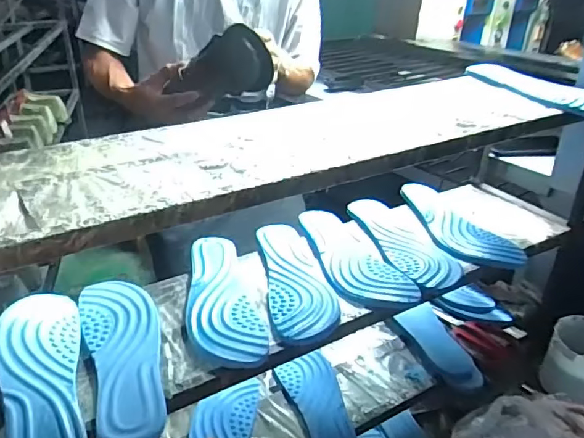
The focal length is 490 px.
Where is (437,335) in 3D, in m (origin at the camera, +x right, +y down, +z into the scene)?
(0.244, 0.196, 0.834)

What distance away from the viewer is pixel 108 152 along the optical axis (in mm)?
487

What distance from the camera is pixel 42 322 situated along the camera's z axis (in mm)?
536

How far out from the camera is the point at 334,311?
0.59 m

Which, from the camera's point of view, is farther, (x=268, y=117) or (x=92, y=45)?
(x=92, y=45)

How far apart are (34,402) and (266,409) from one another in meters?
0.35

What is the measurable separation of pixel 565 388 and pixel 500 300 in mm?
212

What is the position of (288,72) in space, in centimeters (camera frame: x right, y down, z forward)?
(-0.8, -30.8, 102.0)

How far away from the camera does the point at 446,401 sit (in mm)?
913

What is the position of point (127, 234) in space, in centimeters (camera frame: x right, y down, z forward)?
(-13.0, 1.2, 38.1)

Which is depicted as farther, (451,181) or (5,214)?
(451,181)

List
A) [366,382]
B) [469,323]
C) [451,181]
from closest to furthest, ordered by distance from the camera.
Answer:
1. [366,382]
2. [469,323]
3. [451,181]

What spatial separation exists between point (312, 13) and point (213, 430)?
0.88 meters

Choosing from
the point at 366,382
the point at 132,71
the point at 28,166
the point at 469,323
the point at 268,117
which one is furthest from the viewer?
the point at 132,71

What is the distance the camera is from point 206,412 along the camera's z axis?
686 mm

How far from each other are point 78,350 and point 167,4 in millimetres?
756

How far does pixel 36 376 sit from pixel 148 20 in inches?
31.19

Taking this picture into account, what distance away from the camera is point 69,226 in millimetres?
362

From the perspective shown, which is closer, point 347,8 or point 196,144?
point 196,144

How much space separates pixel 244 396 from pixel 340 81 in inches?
35.70

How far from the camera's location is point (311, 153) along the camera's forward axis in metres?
0.49

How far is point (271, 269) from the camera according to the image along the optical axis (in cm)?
66.8

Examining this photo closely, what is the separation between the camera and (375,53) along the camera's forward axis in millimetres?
2033
